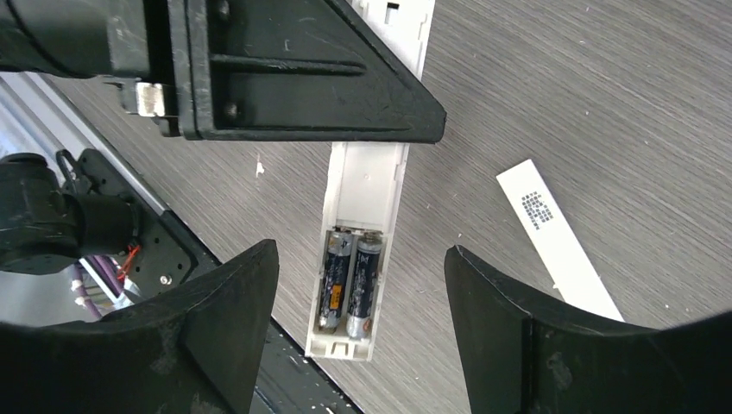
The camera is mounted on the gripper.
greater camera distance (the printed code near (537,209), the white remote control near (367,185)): the printed code
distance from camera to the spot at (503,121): 294 mm
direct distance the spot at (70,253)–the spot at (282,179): 190 mm
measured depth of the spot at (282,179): 353 mm
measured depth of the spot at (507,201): 292 mm
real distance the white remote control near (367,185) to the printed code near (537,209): 190 mm
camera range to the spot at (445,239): 306 mm
